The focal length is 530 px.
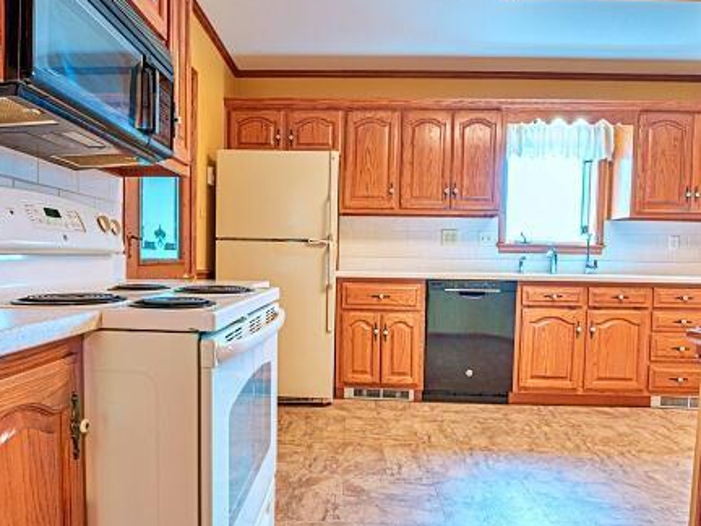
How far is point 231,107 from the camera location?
382 centimetres

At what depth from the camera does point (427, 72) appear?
4.13 m

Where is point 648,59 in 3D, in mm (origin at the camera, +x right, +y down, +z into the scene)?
(2172, -1482, 4004)

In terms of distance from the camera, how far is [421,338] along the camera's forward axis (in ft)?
11.9

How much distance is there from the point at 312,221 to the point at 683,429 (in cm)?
259

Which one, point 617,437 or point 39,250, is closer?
point 39,250

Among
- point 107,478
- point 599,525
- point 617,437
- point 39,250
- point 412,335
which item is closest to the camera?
point 107,478

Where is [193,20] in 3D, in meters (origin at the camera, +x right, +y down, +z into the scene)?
(-0.91, -1.41, 3.10)

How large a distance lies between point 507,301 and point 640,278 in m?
0.89

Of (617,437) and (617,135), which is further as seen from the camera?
(617,135)

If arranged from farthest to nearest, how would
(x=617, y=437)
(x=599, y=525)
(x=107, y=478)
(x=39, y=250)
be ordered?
(x=617, y=437) → (x=599, y=525) → (x=39, y=250) → (x=107, y=478)

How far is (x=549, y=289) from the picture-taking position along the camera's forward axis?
360cm

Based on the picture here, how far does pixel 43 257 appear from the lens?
1.44m

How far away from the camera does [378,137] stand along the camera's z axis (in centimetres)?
384

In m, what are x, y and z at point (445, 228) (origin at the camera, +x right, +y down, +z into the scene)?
(0.73, -0.27, 4.13)

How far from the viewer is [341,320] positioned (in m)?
3.65

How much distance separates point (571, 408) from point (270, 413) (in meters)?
2.66

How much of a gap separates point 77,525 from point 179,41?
5.45 feet

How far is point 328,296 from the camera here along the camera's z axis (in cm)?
348

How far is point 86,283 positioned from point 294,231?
1862 millimetres

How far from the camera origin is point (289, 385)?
11.4 ft

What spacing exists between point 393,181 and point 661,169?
187 cm

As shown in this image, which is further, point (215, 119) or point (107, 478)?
point (215, 119)
